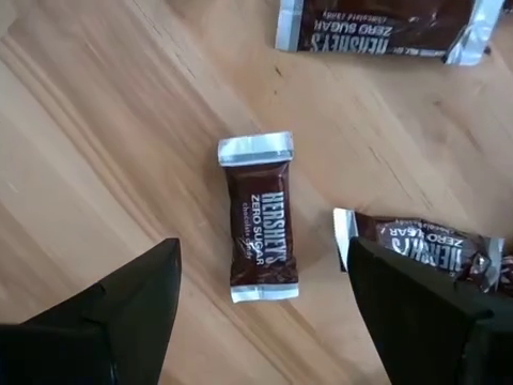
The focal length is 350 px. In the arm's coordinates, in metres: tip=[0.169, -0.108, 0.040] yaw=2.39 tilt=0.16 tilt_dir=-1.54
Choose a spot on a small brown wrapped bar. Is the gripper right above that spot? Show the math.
Small brown wrapped bar: pixel (261, 231)
Going straight down, the gripper lands at: (272, 209)
Error right in the image ≈ -0.005 m
Error up in the image ≈ -0.010 m
Image right, in the arm's axes = (cos(yaw), sin(yaw)) = (cos(2.39), sin(2.39)) = (-0.731, 0.683)
Image up, in the arm's axes = (-sin(yaw), cos(yaw)) = (-0.683, -0.731)
Move = error right · image right + error up · image up = -0.005 · (-0.731, 0.683) + (-0.010) · (-0.683, -0.731) = (0.010, 0.004) m
Target = tip + move = (0.169, -0.108) + (0.010, 0.004) = (0.179, -0.104) m
Length of the move = √(0.010² + 0.004²) = 0.011 m
Lined up (within 0.02 m)? 0.011 < 0.02, so yes
